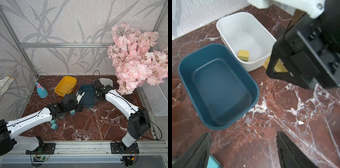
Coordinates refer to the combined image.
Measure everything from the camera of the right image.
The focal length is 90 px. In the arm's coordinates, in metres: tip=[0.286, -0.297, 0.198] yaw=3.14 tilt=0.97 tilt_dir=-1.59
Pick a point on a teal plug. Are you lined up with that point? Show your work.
Teal plug: pixel (213, 163)
Where the gripper would land, going straight down: (241, 137)
Error right in the picture ~ -0.066 m
Error up in the picture ~ -0.048 m
Picture right, in the arm's axes = (cos(yaw), sin(yaw)) = (cos(3.14), sin(3.14)) = (-1.000, 0.002)
Picture up, in the arm's axes = (-sin(yaw), cos(yaw)) = (-0.002, -1.000)
Move = error right * picture right + error up * picture up = -0.066 * (-1.000, 0.002) + (-0.048) * (-0.002, -1.000) = (0.066, 0.048) m
Goal = tip + move = (0.286, -0.297) + (0.066, 0.048) = (0.352, -0.249) m
Distance to move = sqrt(0.066**2 + 0.048**2) = 0.082 m
Lined up (within 0.02 m)? 0.082 >= 0.02, so no
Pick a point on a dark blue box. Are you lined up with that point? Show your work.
Dark blue box: pixel (182, 72)
Where the gripper would land, going straight down: (241, 137)
Error right in the picture ~ -0.179 m
Error up in the picture ~ 0.163 m
Picture right, in the arm's axes = (cos(yaw), sin(yaw)) = (cos(3.14), sin(3.14)) = (-1.000, 0.002)
Picture up, in the arm's axes = (-sin(yaw), cos(yaw)) = (-0.002, -1.000)
Move = error right * picture right + error up * picture up = -0.179 * (-1.000, 0.002) + 0.163 * (-0.002, -1.000) = (0.179, -0.163) m
Goal = tip + move = (0.286, -0.297) + (0.179, -0.163) = (0.465, -0.460) m
Distance to move = sqrt(0.179**2 + (-0.163)**2) = 0.242 m
Lined up (within 0.02 m)? 0.242 >= 0.02, so no
